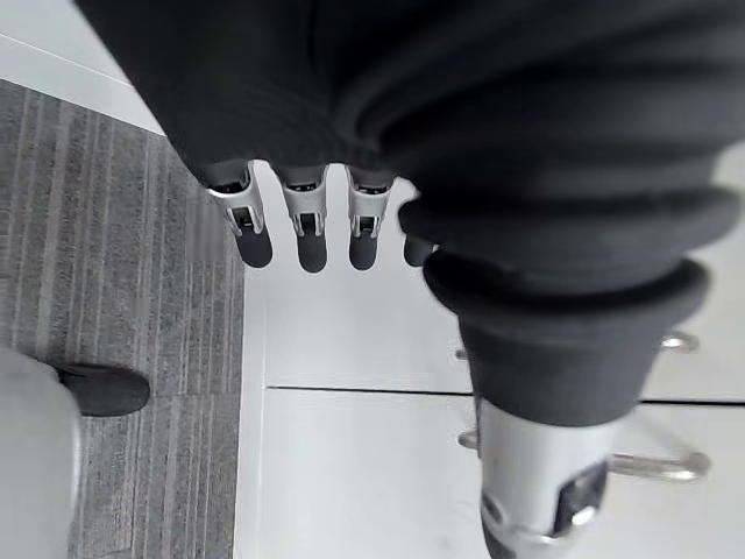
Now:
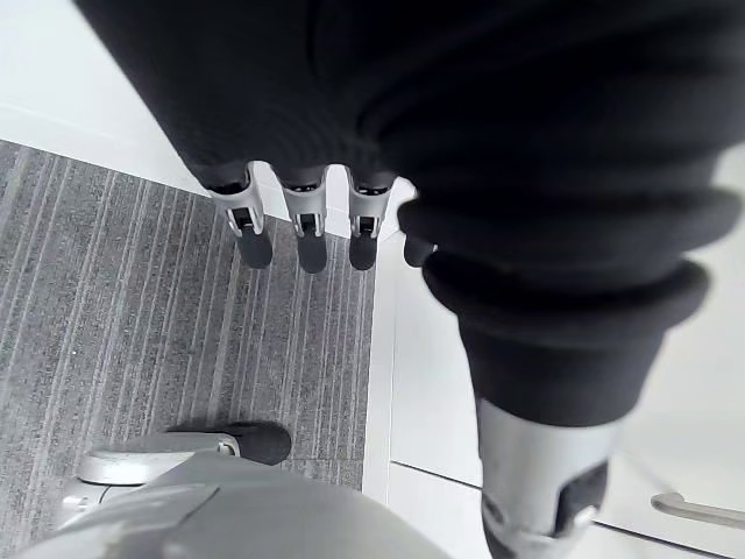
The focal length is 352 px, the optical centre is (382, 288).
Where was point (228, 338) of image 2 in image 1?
[56, 260]
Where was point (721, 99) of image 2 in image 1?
on the gripper
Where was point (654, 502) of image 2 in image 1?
hidden
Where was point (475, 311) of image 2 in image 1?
on the gripper
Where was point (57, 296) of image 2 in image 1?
out of view
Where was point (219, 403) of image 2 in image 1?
[50, 337]
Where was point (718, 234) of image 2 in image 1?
on the gripper
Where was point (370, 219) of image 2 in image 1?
on the gripper
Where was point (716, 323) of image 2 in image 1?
hidden
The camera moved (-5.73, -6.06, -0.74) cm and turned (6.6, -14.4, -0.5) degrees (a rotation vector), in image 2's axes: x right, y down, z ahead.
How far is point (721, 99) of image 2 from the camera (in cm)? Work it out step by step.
In image 1: it moves with the camera, so can't triangulate
Depth: about 3.9 cm
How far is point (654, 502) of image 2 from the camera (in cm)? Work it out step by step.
In image 1: hidden, so can't triangulate
Depth: about 26.5 cm
